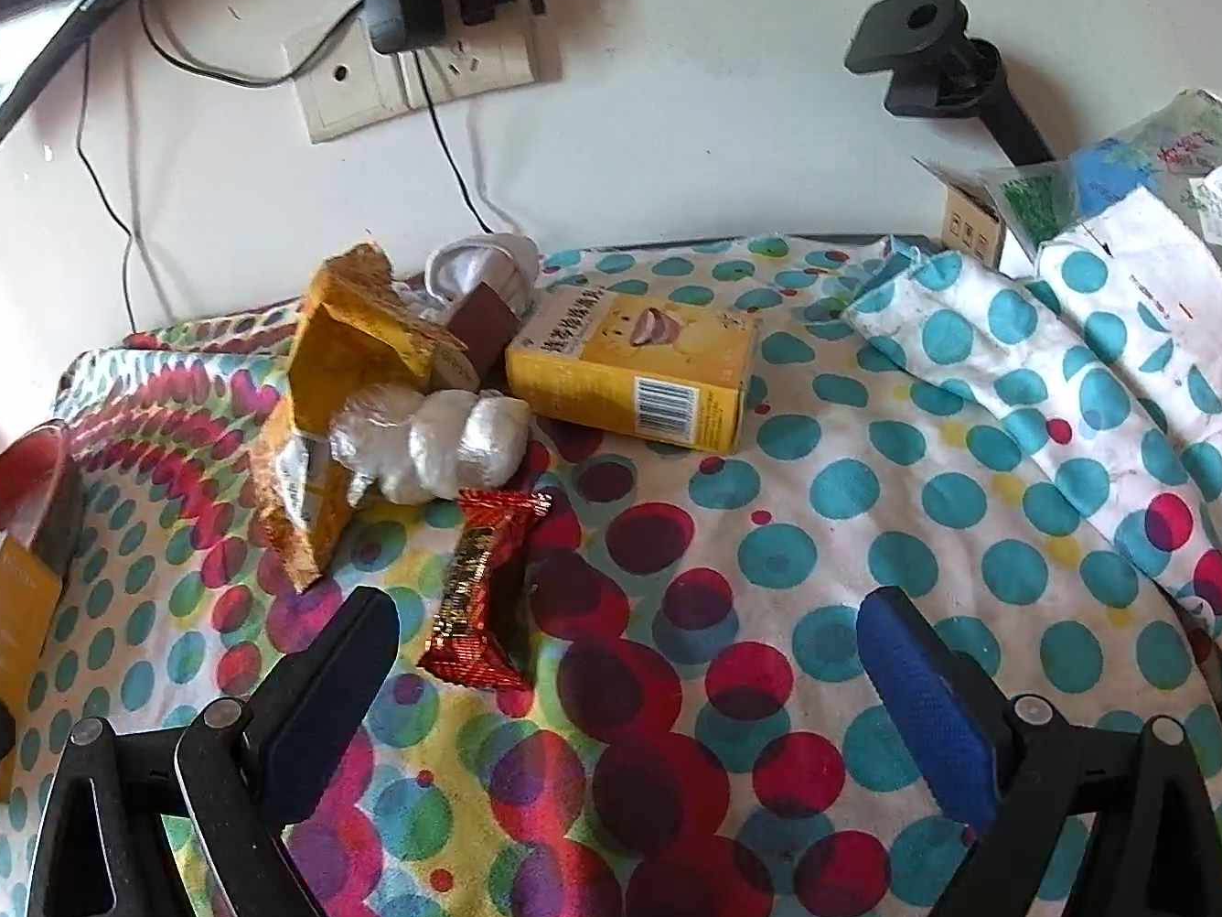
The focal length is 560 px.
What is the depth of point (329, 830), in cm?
11.4
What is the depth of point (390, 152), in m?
0.328
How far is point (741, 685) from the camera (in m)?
0.139
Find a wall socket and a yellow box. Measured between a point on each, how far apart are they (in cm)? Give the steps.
Wall socket: pixel (358, 88), depth ≈ 28.9 cm
Yellow box: pixel (658, 369), depth ≈ 19.4 cm
Offset across the image ≈ 27.7 cm
Depth offset = 28.9 − 19.4 = 9.5 cm
Total distance = √(offset across the image² + depth offset²) = √(27.7² + 9.5²) = 29.3 cm
